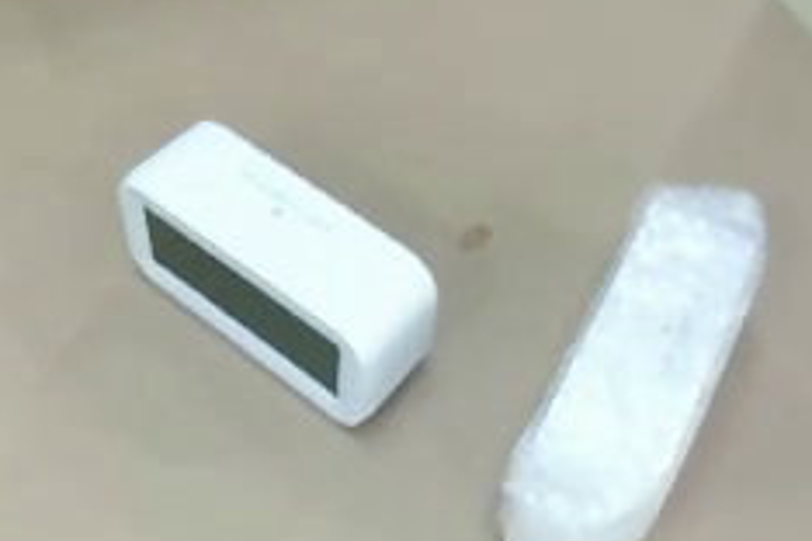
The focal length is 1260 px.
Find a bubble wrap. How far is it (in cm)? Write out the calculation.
Location: (598, 456)
Endpoints: (566, 354), (699, 421)
Size in the image = √((699 - 566)² + (421 - 354)²) = 149 px
True size ≈ 5.4 cm
Depth = focal length × true size / size in the image = 1260 × 5.4 / 149 = 45.7 cm
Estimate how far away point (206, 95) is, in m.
0.617
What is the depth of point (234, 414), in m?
0.529
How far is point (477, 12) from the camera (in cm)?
64.4
